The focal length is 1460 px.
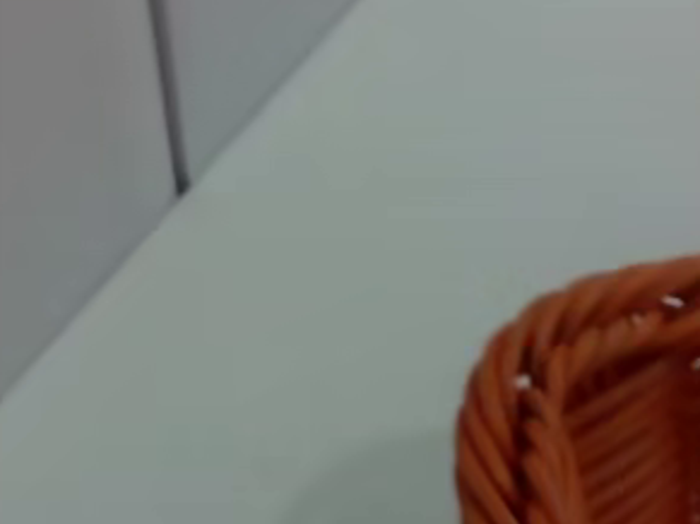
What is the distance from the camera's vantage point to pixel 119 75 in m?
0.313

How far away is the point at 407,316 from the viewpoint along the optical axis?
0.354 metres

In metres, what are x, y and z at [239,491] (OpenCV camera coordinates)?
(-0.024, 0.051, 0.323)

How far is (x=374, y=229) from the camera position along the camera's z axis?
369 millimetres

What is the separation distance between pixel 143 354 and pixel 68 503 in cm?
4.2

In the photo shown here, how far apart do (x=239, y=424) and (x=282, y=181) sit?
7.1 centimetres

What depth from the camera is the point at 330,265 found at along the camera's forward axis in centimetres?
36.1

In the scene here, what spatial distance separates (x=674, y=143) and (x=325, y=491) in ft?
0.453

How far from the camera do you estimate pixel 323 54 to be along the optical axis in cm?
39.9

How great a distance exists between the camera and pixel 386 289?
14.09 inches

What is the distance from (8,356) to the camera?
32.3 cm

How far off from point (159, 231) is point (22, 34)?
9.1cm

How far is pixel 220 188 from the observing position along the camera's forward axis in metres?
0.371

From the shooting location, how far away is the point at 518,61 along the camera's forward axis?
1.335 ft

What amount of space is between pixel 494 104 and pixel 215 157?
0.077 m

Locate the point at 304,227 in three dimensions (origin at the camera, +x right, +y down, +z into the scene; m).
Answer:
(-0.011, -0.009, 0.367)

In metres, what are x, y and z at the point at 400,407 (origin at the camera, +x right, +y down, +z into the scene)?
(0.012, 0.034, 0.339)

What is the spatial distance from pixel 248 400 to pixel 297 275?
3.7 cm
